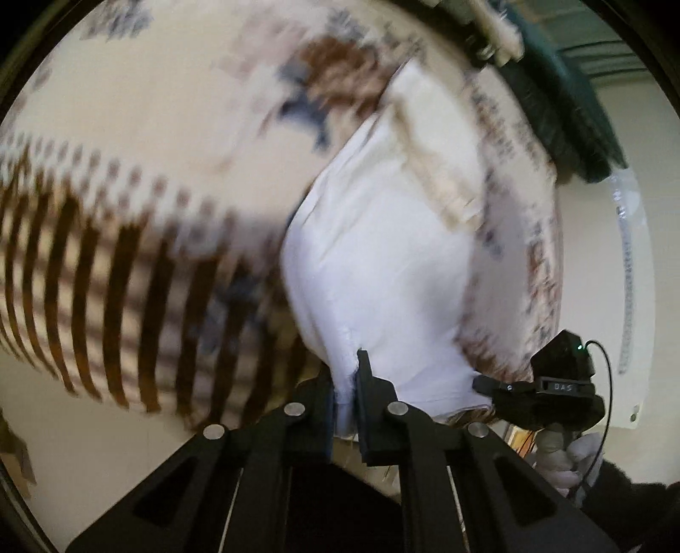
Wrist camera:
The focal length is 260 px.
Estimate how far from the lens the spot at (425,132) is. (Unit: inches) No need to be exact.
approximately 11 inches
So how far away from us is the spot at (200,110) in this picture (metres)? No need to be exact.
approximately 0.16 metres
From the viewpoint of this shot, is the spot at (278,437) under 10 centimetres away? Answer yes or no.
yes
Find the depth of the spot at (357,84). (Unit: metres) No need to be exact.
approximately 0.24 metres
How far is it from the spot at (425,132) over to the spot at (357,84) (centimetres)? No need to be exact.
approximately 11 centimetres
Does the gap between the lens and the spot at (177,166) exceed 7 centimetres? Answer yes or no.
yes
